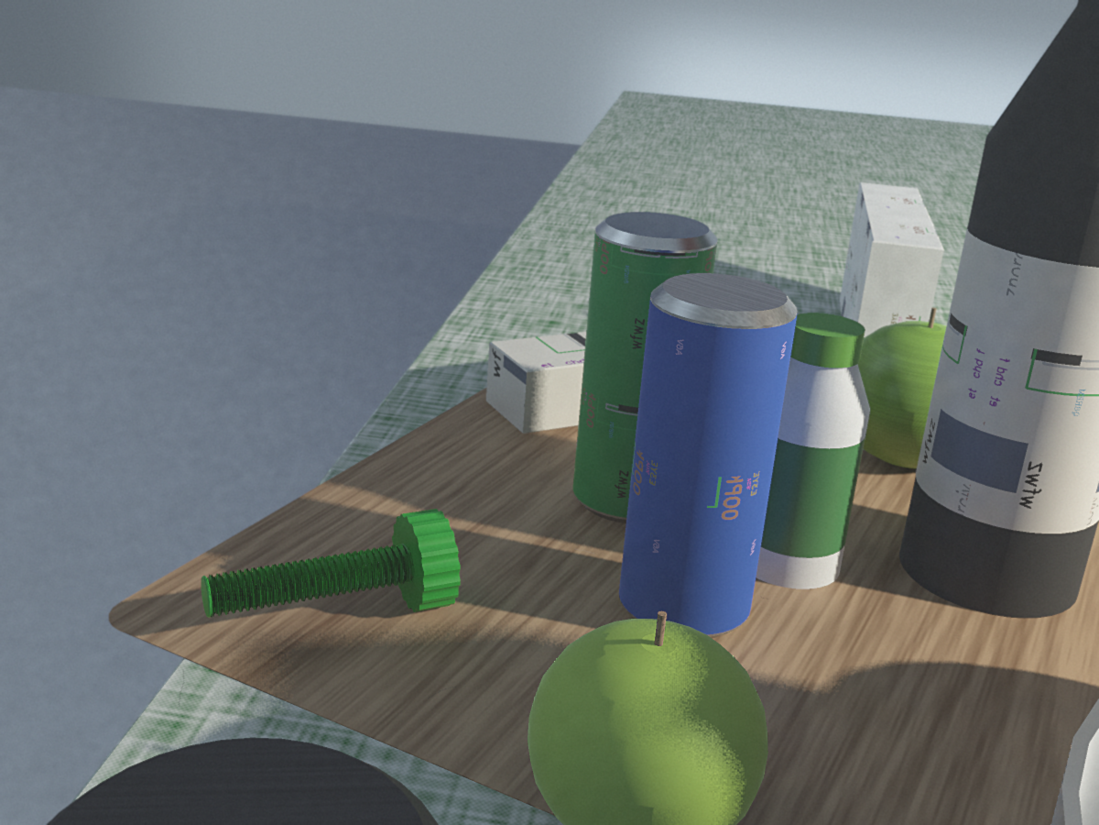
The offset in depth of the box near (890,258) relative to the bottle near (815,455) is nine inches.
The camera's distance to the can near (704,448) comes out to seventeen inches.
The image puts the bolt near (403,564) at a depth of eighteen inches.
From the viewpoint of this photo, the point at (467,746) is sixteen inches away.
